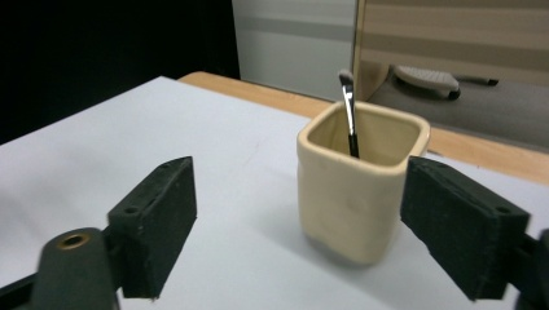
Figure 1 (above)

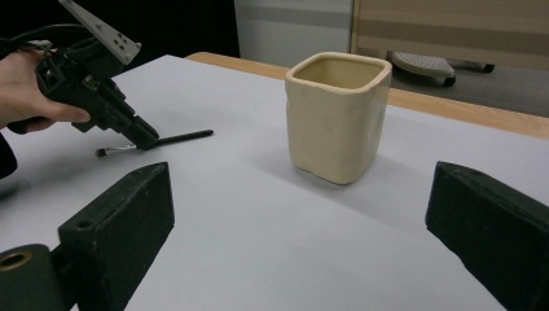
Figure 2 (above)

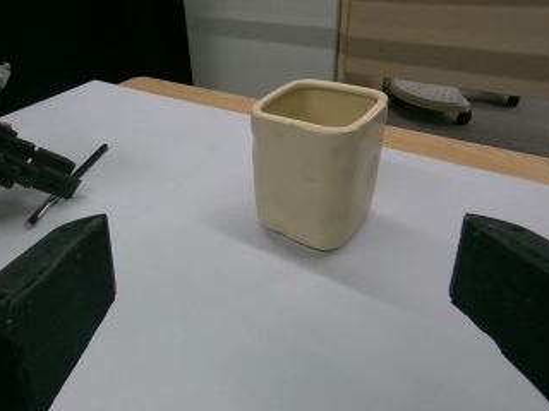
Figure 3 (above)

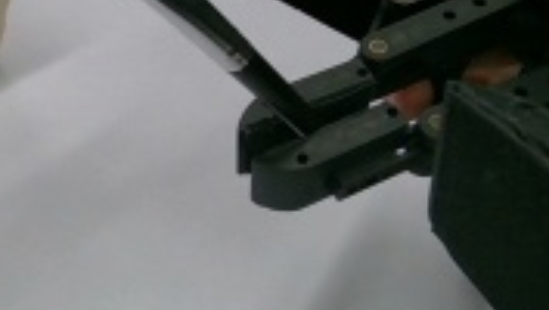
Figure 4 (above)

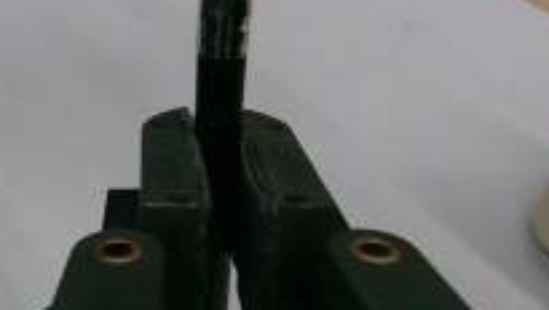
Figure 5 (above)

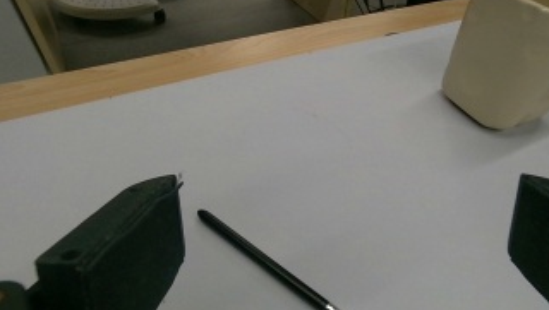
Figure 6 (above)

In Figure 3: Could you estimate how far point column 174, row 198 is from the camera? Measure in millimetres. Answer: approximately 361 millimeters
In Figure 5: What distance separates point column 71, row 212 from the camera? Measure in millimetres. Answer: approximately 234 millimeters
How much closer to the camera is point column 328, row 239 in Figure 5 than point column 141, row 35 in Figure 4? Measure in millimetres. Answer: 345 millimeters
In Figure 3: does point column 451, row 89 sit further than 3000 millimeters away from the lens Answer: no
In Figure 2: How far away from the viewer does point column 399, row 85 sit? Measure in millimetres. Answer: approximately 1738 millimeters
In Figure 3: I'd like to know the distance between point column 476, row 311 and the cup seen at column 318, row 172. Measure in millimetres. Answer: approximately 164 millimeters
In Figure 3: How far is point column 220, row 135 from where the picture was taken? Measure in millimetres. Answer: approximately 462 millimeters
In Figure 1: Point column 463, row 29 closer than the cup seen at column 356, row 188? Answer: no
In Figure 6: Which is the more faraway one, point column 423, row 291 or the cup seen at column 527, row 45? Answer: the cup seen at column 527, row 45
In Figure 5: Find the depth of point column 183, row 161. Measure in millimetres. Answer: approximately 85 millimeters
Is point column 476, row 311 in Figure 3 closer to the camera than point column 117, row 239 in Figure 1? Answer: no
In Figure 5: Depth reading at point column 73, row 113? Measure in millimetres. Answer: approximately 273 millimeters
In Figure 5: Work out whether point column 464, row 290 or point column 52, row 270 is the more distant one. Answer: point column 464, row 290
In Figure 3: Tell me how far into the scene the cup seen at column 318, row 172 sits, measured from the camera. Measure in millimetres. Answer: approximately 246 millimeters
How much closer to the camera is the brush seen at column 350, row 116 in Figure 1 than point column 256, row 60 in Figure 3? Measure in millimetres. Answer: 1389 millimeters
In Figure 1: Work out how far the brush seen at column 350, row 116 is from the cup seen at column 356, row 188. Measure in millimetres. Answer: approximately 73 millimeters
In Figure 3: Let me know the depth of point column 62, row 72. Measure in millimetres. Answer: approximately 1213 millimeters
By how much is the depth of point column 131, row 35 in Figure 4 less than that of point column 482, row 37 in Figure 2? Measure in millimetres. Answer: 725 millimeters
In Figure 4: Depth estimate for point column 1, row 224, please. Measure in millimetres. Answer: approximately 268 millimeters
